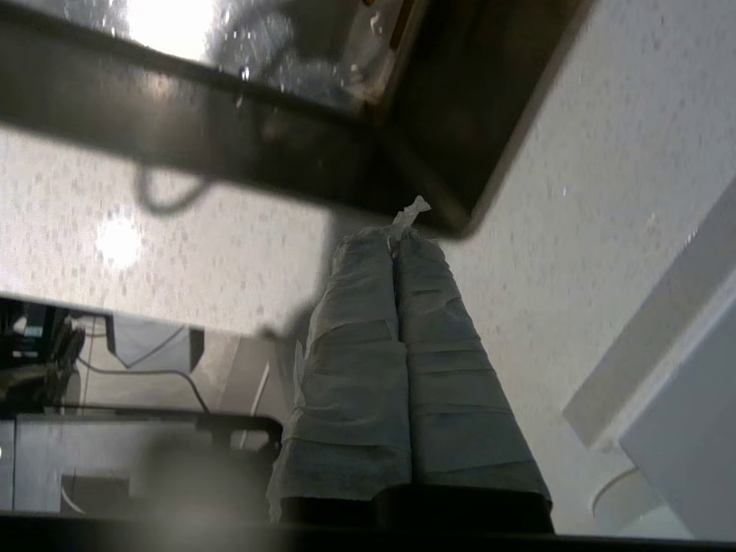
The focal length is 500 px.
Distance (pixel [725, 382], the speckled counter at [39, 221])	16.9 inches
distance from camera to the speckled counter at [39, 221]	10.0 inches
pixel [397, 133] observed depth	17.2 inches
